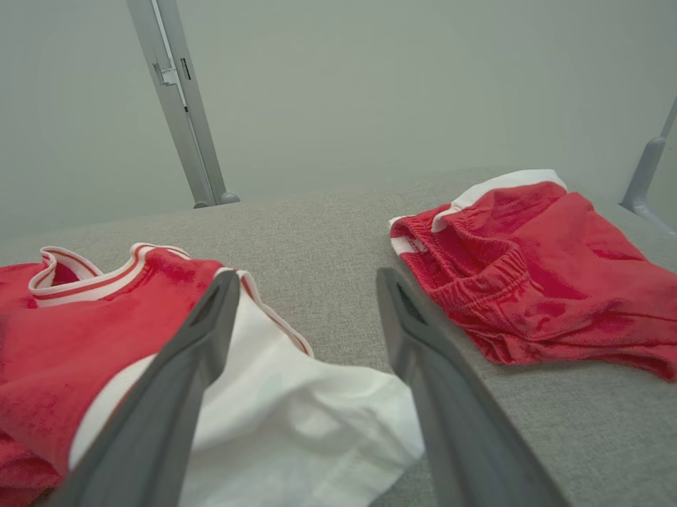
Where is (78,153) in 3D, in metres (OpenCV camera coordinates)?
(-0.494, -0.192, 0.600)

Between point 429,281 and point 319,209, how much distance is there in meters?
0.17

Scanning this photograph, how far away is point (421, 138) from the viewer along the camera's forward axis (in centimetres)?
72.0

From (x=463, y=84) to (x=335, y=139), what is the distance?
0.26 metres

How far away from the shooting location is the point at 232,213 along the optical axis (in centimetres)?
38.1

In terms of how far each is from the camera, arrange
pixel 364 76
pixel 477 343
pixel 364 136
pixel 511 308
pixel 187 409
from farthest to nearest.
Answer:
pixel 364 136, pixel 364 76, pixel 477 343, pixel 511 308, pixel 187 409

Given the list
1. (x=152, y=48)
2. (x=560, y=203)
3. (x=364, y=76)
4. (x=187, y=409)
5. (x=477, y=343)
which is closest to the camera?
(x=187, y=409)

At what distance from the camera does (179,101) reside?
1.945ft

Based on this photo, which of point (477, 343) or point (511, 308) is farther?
point (477, 343)

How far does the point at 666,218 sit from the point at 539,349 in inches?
35.39

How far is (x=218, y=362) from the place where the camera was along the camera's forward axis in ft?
0.28

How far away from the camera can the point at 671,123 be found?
77.4cm

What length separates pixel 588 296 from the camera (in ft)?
0.67

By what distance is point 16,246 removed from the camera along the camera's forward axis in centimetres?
35.3

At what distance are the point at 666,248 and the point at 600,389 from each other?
181mm

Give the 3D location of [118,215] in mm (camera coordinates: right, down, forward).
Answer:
(-465, -80, 682)

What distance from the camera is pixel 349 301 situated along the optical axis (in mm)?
246

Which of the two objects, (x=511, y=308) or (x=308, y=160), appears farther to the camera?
(x=308, y=160)

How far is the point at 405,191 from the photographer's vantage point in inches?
15.73

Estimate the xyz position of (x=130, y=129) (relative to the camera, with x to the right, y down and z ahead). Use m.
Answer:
(-0.383, -0.231, 0.597)

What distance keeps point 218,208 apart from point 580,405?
0.36 m

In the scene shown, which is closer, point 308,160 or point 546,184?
point 546,184

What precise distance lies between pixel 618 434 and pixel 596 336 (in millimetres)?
46
